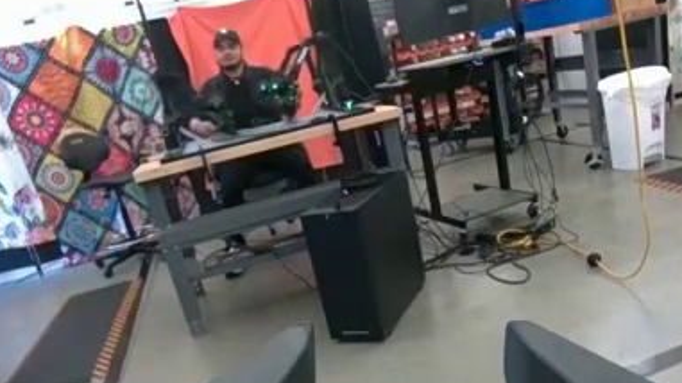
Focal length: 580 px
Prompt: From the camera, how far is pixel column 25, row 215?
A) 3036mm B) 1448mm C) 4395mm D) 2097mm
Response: C) 4395mm

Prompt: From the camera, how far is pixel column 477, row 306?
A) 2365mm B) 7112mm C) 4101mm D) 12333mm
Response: A) 2365mm

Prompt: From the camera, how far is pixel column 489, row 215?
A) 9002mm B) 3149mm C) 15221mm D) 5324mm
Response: B) 3149mm

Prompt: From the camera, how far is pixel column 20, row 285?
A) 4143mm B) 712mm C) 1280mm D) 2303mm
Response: A) 4143mm

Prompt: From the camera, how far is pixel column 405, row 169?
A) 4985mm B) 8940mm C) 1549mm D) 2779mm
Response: D) 2779mm

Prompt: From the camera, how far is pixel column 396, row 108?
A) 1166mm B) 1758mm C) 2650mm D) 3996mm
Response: C) 2650mm

